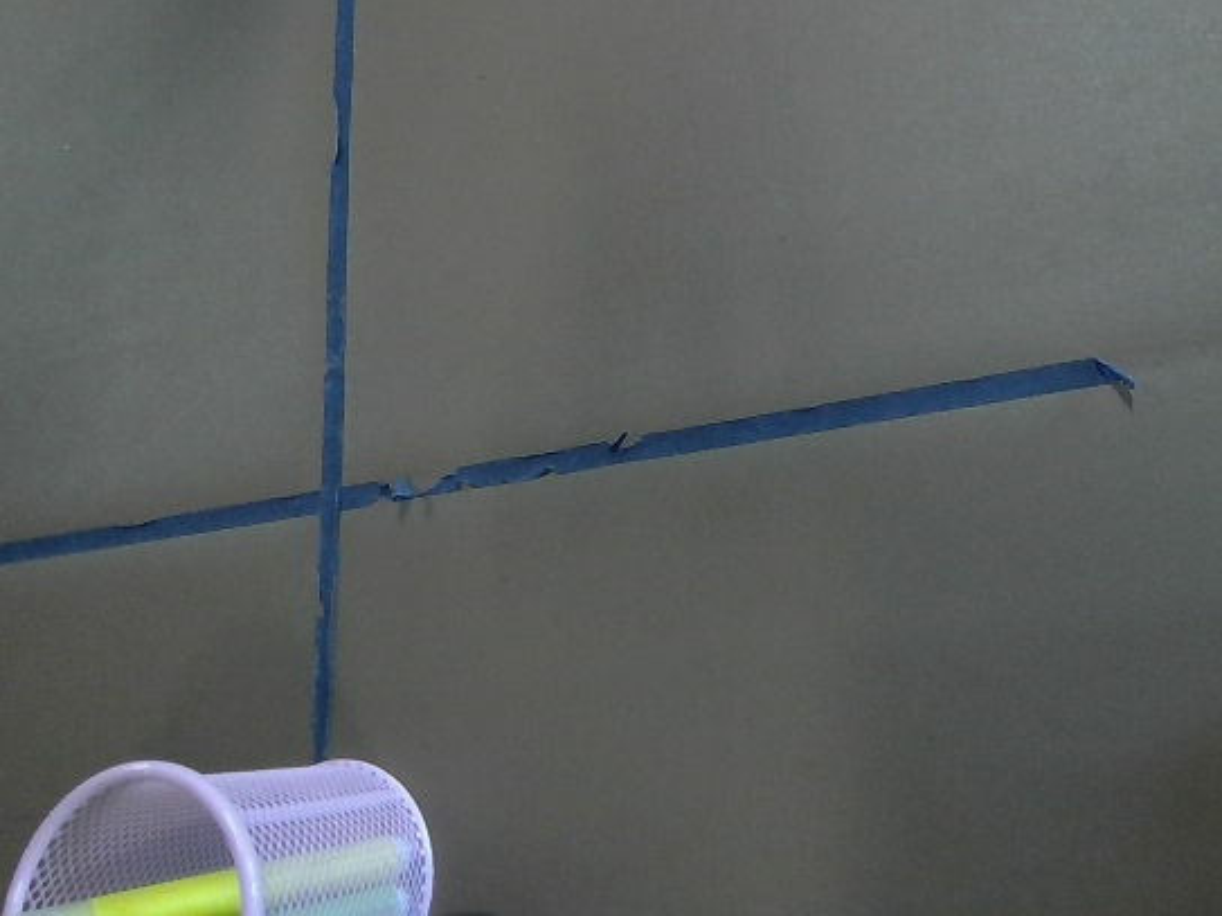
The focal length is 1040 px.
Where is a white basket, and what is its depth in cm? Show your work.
Location: (327, 838)
Edges: (34, 838), (428, 838)
Size in the image = 428 − 34 = 394 px
True size ≈ 12.2 cm
Depth = focal length × true size ÷ size in the image = 1040 × 12.2 ÷ 394 = 32.2 cm
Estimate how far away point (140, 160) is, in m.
0.53
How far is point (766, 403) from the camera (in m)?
0.39
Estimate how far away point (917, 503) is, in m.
0.36
